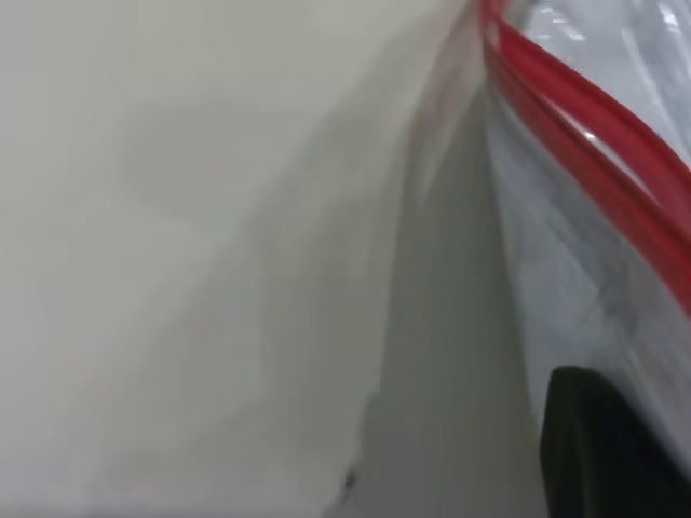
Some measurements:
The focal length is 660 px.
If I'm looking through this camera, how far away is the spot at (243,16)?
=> 0.159 metres.
